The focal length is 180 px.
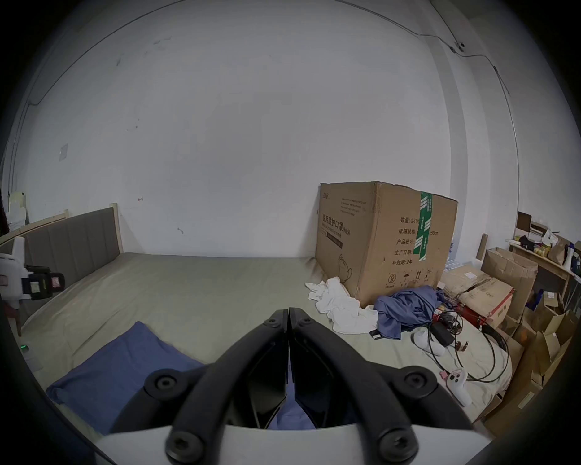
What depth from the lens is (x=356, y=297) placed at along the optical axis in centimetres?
61.8

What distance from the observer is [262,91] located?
2.912 feet

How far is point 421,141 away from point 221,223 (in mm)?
1714

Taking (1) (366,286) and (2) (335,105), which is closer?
(1) (366,286)

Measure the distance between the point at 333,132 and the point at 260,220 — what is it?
748 millimetres

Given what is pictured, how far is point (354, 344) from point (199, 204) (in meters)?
1.088

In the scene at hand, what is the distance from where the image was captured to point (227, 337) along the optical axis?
0.458m

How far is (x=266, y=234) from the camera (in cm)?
112.1

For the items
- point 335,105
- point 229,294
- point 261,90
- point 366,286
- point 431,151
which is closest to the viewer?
point 366,286

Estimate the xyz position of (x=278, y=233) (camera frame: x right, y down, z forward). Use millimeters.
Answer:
(-79, 6, 1132)

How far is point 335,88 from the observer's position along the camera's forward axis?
0.931 metres

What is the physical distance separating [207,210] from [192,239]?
227mm

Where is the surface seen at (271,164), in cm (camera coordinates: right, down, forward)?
(-11.6, -41.2, 102.1)

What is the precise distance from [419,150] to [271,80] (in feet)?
4.151

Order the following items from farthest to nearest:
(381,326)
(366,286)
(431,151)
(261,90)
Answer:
1. (431,151)
2. (261,90)
3. (366,286)
4. (381,326)

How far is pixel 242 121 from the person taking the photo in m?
0.926

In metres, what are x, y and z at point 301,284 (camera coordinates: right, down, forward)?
(0.052, 0.249, 0.813)

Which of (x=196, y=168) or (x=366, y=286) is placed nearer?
(x=366, y=286)

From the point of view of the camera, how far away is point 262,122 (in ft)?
3.101

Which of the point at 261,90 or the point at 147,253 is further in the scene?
the point at 147,253

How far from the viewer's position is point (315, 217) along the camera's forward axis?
1.141 meters

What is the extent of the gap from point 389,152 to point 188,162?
54.80 inches

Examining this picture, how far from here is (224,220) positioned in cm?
106.1
